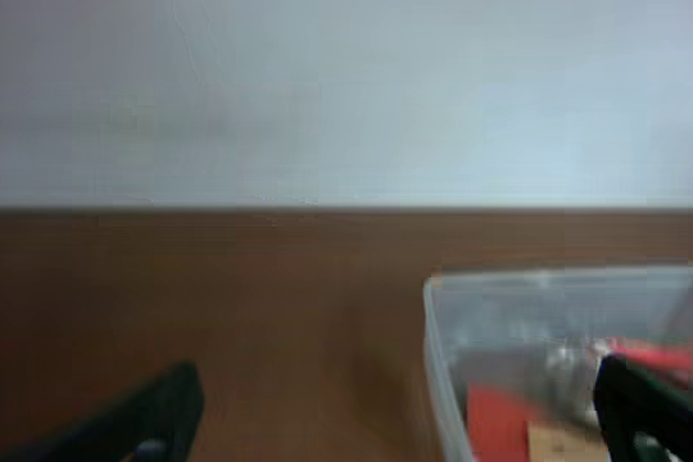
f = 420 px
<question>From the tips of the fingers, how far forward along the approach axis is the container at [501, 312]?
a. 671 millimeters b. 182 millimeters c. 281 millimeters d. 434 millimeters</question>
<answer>c. 281 millimeters</answer>
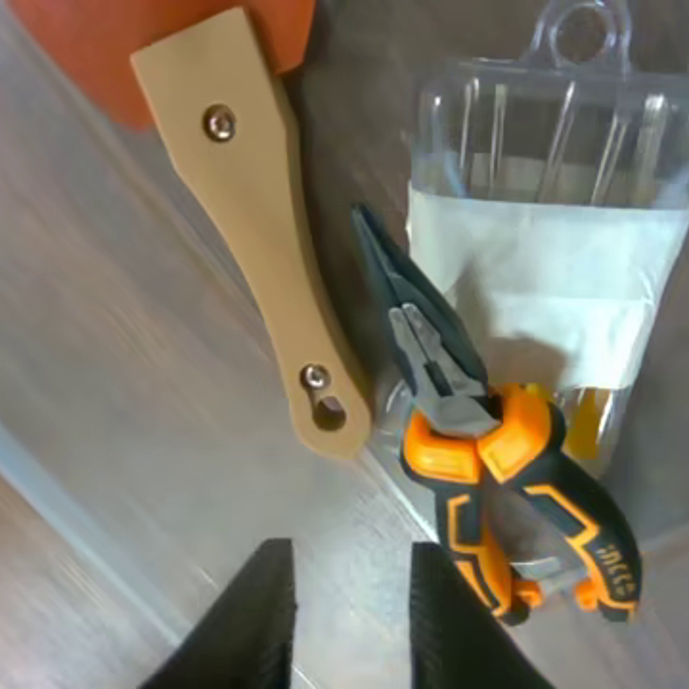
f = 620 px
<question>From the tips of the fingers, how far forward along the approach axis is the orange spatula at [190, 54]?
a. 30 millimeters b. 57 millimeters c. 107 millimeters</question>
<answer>c. 107 millimeters</answer>
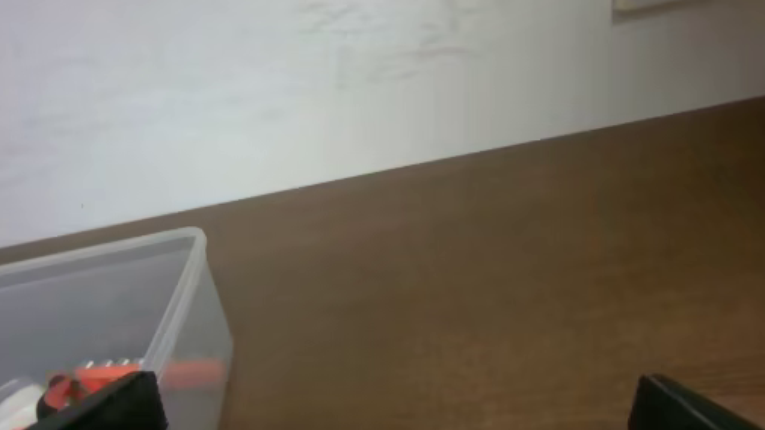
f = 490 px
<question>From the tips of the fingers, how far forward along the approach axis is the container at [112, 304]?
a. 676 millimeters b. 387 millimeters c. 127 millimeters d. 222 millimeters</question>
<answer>d. 222 millimeters</answer>
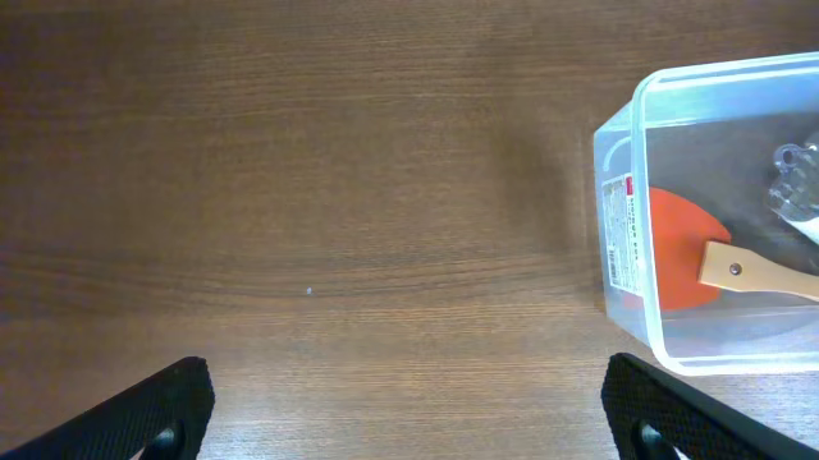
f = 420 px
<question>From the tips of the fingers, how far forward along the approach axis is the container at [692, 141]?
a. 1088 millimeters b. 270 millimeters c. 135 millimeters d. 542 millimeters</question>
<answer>b. 270 millimeters</answer>
